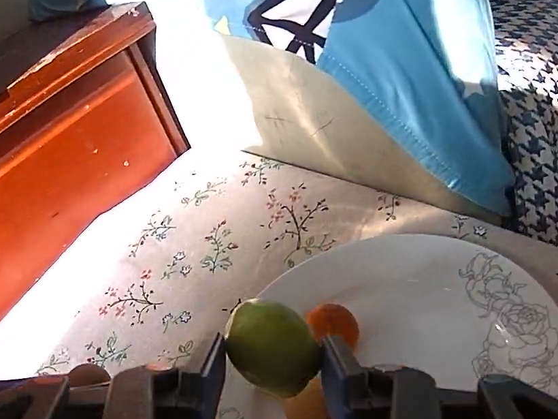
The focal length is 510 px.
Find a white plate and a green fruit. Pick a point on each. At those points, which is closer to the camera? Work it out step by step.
White plate: pixel (445, 307), depth ≈ 27.6 cm
Green fruit: pixel (271, 344), depth ≈ 13.5 cm
Comparison: 13.5 < 27.6
Closer to the camera: green fruit
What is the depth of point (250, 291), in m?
0.35
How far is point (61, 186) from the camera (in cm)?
44.1
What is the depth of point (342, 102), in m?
0.34
